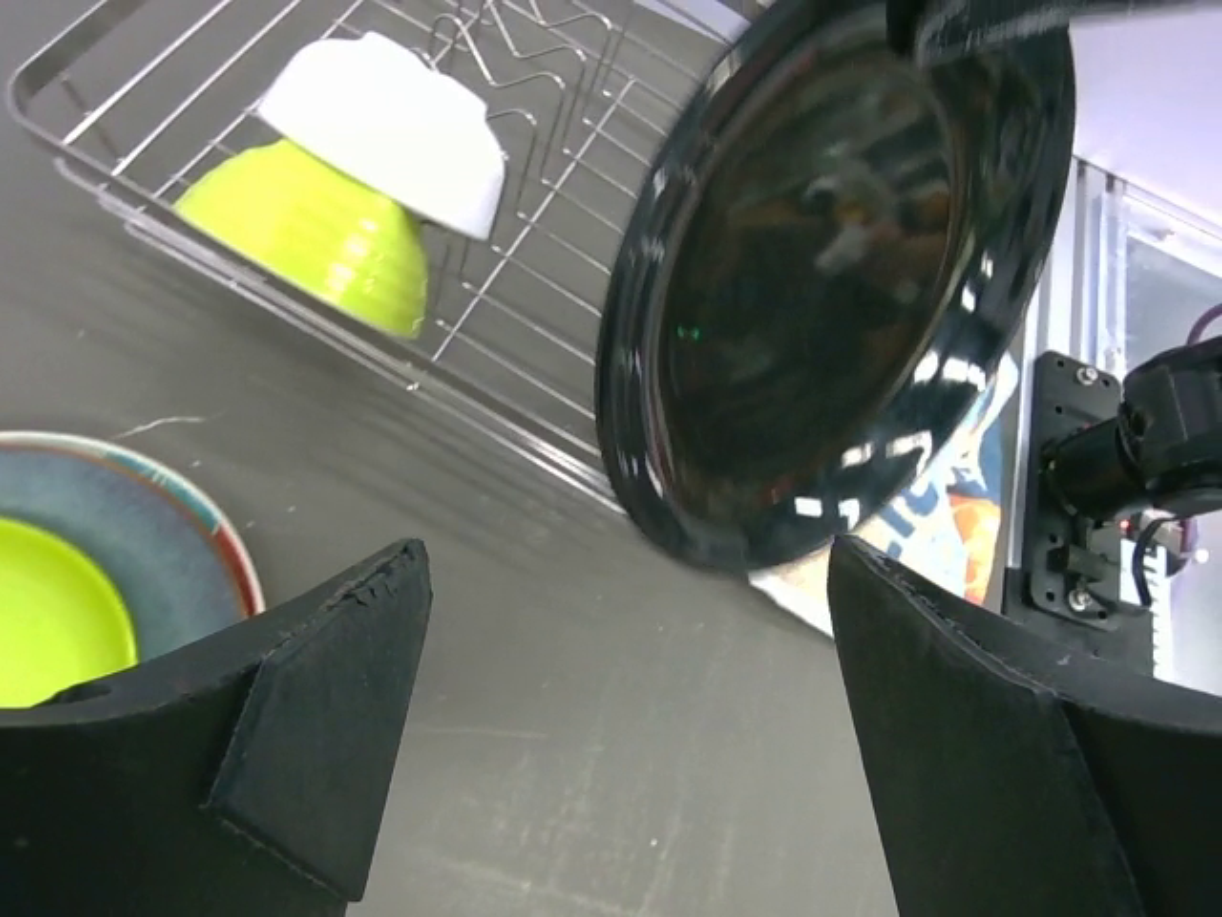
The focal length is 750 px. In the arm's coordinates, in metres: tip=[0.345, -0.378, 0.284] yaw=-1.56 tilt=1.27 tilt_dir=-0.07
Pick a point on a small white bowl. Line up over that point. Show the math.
Small white bowl: pixel (358, 104)
Where the gripper would land: (512, 684)
Gap right in the image ≈ -0.088 m
Gap up in the image ≈ 0.204 m
Image right, in the arm's axes = (cos(yaw), sin(yaw)) = (cos(-1.56), sin(-1.56)) = (0.011, -1.000)
Image up, in the arm's axes = (-sin(yaw), cos(yaw)) = (1.000, 0.011)
Move = gap right · image right + gap up · image up = -0.088 · (0.011, -1.000) + 0.204 · (1.000, 0.011) = (0.203, 0.090) m
New position = tip + move = (0.345, -0.378) + (0.203, 0.090) = (0.548, -0.288) m
Length of the move = √(0.203² + 0.090²) = 0.222 m
Lined up before moving (within 0.02 m)? 0.222 ≥ 0.02, so no
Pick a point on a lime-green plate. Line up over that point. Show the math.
Lime-green plate: pixel (65, 625)
Where the gripper would land: (512, 684)
Gap right in the image ≈ -0.195 m
Gap up in the image ≈ 0.014 m
Image right, in the arm's axes = (cos(yaw), sin(yaw)) = (cos(-1.56), sin(-1.56)) = (0.011, -1.000)
Image up, in the arm's axes = (-sin(yaw), cos(yaw)) = (1.000, 0.011)
Move = gap right · image right + gap up · image up = -0.195 · (0.011, -1.000) + 0.014 · (1.000, 0.011) = (0.012, 0.195) m
New position = tip + move = (0.345, -0.378) + (0.012, 0.195) = (0.357, -0.183) m
Length of the move = √(0.012² + 0.195²) = 0.195 m
Lined up before moving (within 0.02 m)? 0.195 ≥ 0.02, so no
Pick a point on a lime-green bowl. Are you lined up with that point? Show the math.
Lime-green bowl: pixel (273, 201)
Where the gripper would land: (512, 684)
Gap right in the image ≈ -0.113 m
Gap up in the image ≈ 0.157 m
Image right, in the arm's axes = (cos(yaw), sin(yaw)) = (cos(-1.56), sin(-1.56)) = (0.011, -1.000)
Image up, in the arm's axes = (-sin(yaw), cos(yaw)) = (1.000, 0.011)
Move = gap right · image right + gap up · image up = -0.113 · (0.011, -1.000) + 0.157 · (1.000, 0.011) = (0.156, 0.115) m
New position = tip + move = (0.345, -0.378) + (0.156, 0.115) = (0.501, -0.263) m
Length of the move = √(0.156² + 0.115²) = 0.194 m
Lined up (within 0.02 m)? 0.194 ≥ 0.02, so no
